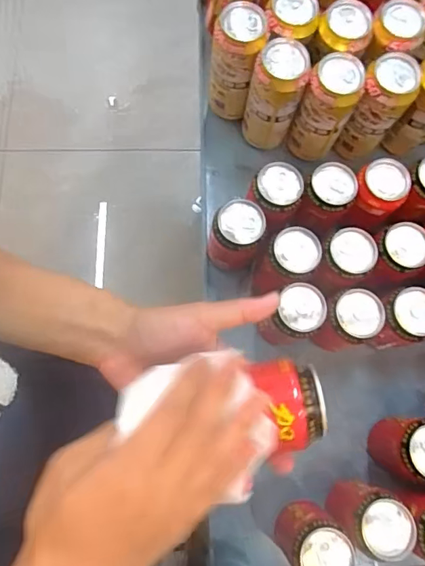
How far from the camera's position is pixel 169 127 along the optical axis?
1702mm

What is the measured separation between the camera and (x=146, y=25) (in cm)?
168.6

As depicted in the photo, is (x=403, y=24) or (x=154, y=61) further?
(x=154, y=61)

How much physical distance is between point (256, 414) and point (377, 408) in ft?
1.159

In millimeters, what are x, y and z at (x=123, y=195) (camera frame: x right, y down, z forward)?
(-314, -312, 1693)

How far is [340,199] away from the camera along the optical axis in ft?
1.837

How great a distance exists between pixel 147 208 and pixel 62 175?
362 millimetres

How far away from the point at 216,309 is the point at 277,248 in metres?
0.201

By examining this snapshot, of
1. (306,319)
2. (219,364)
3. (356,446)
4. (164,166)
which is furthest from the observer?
(164,166)

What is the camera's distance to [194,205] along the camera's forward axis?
149.6 cm

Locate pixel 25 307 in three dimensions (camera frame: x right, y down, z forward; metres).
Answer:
(-0.150, 0.019, 0.389)

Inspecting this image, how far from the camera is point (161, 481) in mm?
291

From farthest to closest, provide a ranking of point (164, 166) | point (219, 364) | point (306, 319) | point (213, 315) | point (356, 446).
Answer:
point (164, 166)
point (356, 446)
point (306, 319)
point (213, 315)
point (219, 364)

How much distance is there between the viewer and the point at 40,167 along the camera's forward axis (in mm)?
1659

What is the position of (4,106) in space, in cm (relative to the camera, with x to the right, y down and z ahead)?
(-76.0, -64.7, 174.7)

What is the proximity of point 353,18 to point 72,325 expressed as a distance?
1.554 feet

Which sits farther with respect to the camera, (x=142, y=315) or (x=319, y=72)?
(x=319, y=72)

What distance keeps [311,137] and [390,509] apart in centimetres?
44.0

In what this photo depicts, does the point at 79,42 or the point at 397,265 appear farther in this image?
the point at 79,42

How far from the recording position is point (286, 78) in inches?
20.82

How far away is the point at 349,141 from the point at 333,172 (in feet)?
0.348

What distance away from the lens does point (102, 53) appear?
1.743 metres

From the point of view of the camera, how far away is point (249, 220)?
0.541 m
